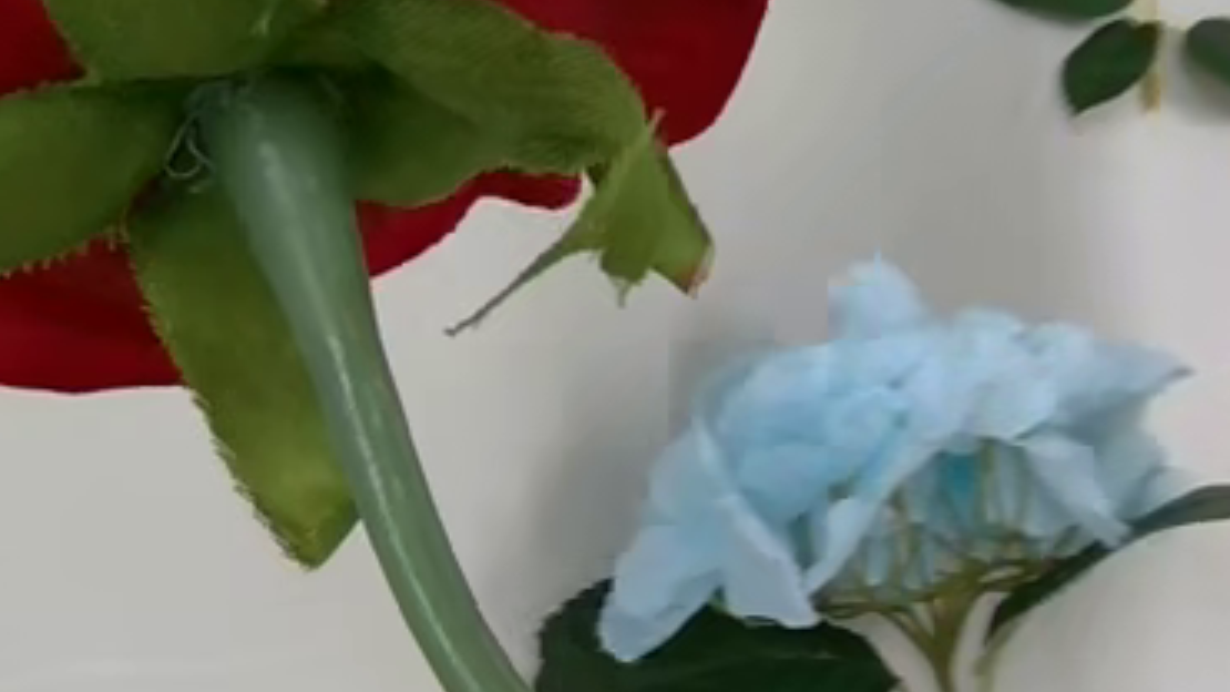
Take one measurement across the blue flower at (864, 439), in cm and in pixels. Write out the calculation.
Physical size ≈ 13.5 cm
Edge pixels: (652, 478), (1169, 384)
Size in the image = √((1169 - 652)² + (478 - 384)²) = 525 px
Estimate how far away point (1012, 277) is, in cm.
41.2
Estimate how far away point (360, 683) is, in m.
0.34
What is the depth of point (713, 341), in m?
0.38
